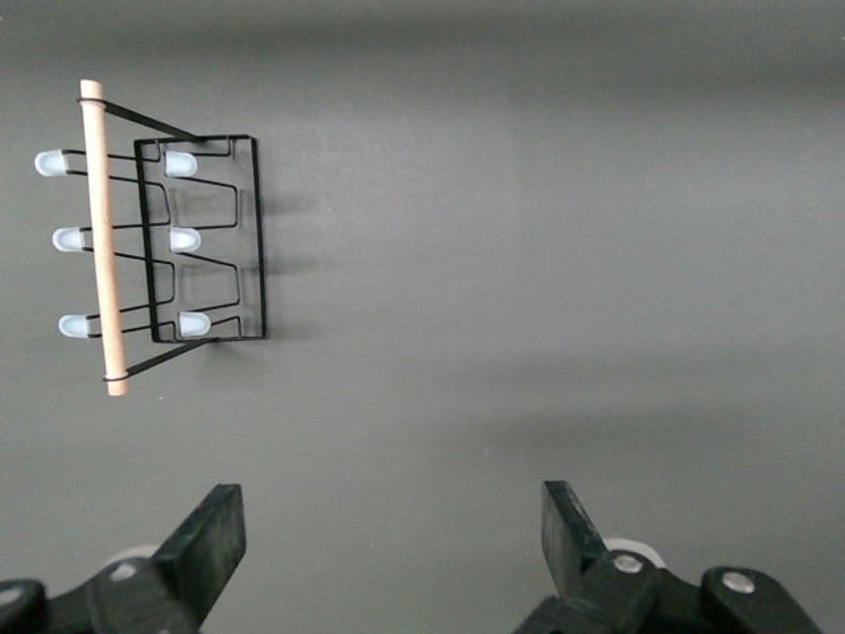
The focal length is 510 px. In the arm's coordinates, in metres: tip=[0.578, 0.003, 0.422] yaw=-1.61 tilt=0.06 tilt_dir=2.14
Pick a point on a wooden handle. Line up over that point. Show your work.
Wooden handle: at (89, 89)
Spot straight below the gripper: (435, 332)
Gap right in the picture ~ -0.257 m
Gap up in the picture ~ 0.217 m
Picture right, in the arm's axes = (cos(yaw), sin(yaw)) = (cos(-1.61), sin(-1.61)) = (-0.039, -0.999)
Picture up, in the arm's axes = (-sin(yaw), cos(yaw)) = (0.999, -0.039)
Move = gap right * picture right + gap up * picture up = -0.257 * (-0.039, -0.999) + 0.217 * (0.999, -0.039) = (0.227, 0.248) m
Goal = tip + move = (0.578, 0.003) + (0.227, 0.248) = (0.805, 0.251) m
Length of the move = sqrt(0.227**2 + 0.248**2) = 0.336 m
Lined up already (within 0.02 m)? 0.336 >= 0.02, so no
